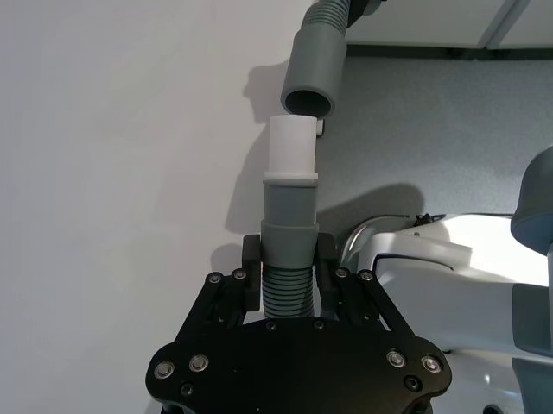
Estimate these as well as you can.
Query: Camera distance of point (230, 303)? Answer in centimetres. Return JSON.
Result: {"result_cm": 14.7}
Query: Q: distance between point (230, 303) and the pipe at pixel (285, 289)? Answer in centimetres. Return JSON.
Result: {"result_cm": 3.7}
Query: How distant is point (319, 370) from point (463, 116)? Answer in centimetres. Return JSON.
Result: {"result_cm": 119.7}
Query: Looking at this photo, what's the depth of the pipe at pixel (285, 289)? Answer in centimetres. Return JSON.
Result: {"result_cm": 17.4}
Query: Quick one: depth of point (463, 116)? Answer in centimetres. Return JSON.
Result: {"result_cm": 108.5}
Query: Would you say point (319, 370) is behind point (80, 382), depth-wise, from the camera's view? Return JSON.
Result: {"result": false}
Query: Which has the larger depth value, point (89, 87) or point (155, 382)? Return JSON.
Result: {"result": "point (89, 87)"}
